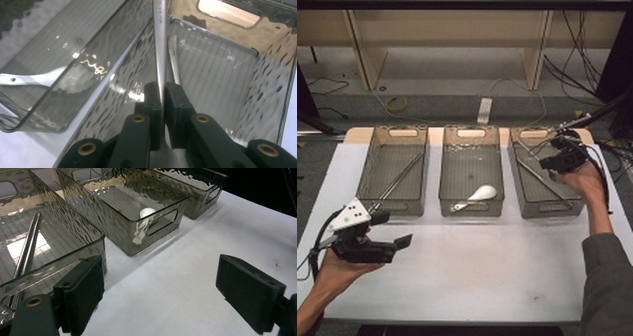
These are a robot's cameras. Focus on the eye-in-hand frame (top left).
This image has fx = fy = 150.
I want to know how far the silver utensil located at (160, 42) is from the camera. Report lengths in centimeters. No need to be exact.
9 cm.
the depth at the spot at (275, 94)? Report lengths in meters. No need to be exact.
0.16 m.
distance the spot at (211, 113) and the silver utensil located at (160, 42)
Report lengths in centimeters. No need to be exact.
15 cm.
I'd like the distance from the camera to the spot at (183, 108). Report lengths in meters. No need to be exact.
0.07 m.
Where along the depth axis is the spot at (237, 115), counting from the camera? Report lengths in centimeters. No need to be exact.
21 cm.
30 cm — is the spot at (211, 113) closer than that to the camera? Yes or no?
Yes.
